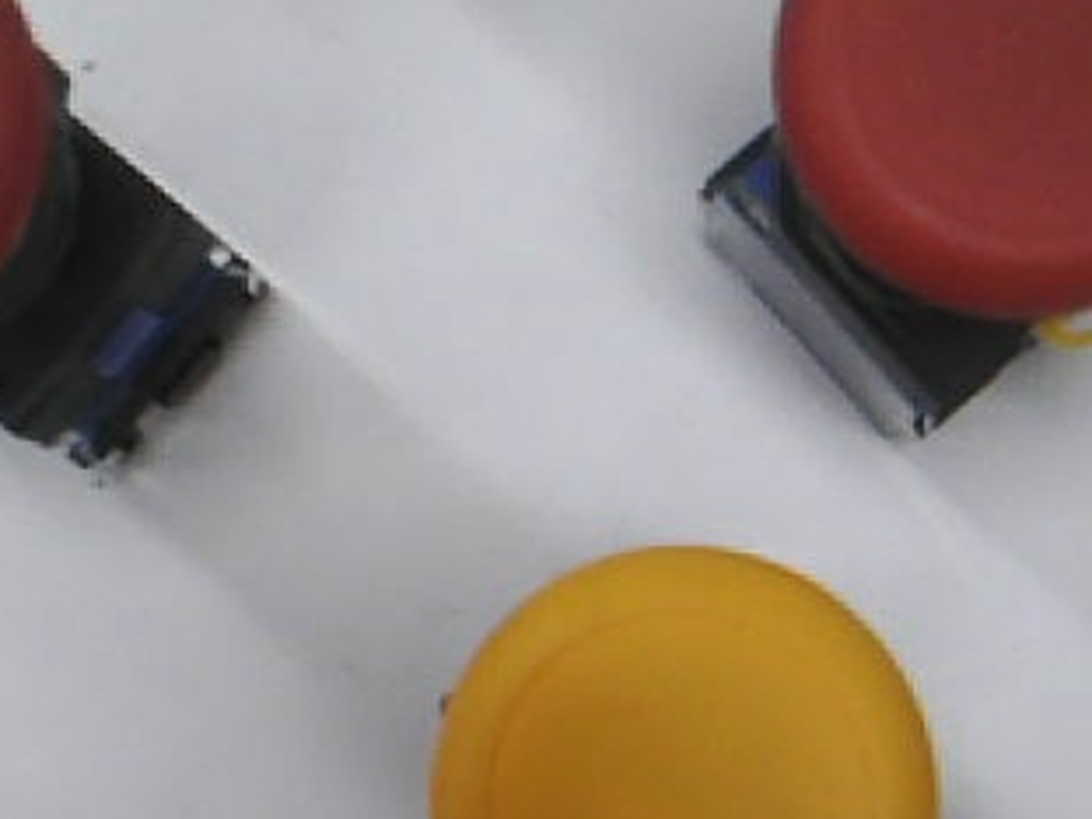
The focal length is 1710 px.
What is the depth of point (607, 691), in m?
0.127
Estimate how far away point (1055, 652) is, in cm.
19.8
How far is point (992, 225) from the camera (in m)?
0.125
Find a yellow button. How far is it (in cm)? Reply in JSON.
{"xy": [684, 796], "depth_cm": 12.7}
